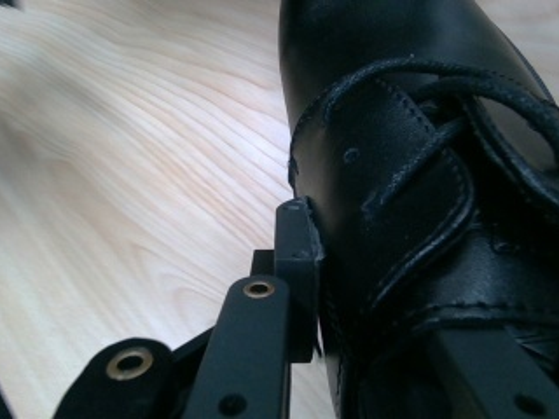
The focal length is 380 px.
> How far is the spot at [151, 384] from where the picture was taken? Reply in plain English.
Roughly 55 millimetres from the viewpoint.
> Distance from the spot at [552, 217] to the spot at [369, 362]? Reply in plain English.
I'd say 42 millimetres.
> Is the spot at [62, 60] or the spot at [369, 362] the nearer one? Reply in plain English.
The spot at [369, 362], by the look of it.
